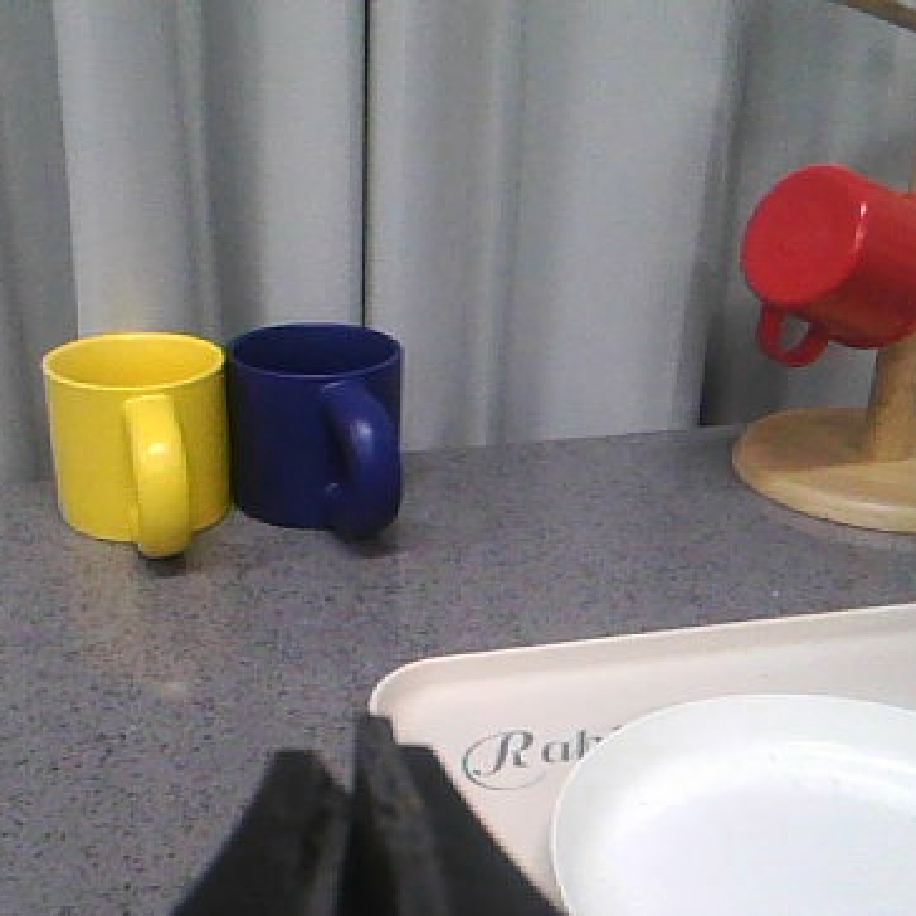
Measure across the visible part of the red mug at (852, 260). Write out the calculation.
Real size ~ 8.5 cm
Edge pixels: (832, 164), (870, 346)
Apparent size = sqrt((870 - 832)**2 + (346 - 164)**2) = 186 px
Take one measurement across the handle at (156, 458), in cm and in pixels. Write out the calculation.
Real size ~ 7.2 cm
Edge pixels: (150, 397), (167, 555)
Apparent size = sqrt((167 - 150)**2 + (555 - 397)**2) = 159 px
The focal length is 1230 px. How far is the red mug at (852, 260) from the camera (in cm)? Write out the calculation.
Depth = focal length * real size / apparent size = 1230 * 8.5 / 186 = 56.2 cm
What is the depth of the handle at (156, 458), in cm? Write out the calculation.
Depth = focal length * real size / apparent size = 1230 * 7.2 / 159 = 55.7 cm
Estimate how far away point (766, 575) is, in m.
0.565
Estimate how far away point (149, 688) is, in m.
0.486
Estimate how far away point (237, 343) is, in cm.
63.4
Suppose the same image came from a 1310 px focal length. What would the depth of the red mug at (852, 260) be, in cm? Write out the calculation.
Depth = focal length * real size / apparent size = 1310 * 8.5 / 186 = 59.9 cm
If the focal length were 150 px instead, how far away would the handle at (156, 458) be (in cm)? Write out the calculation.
Depth = focal length * real size / apparent size = 150 * 7.2 / 159 = 6.8 cm
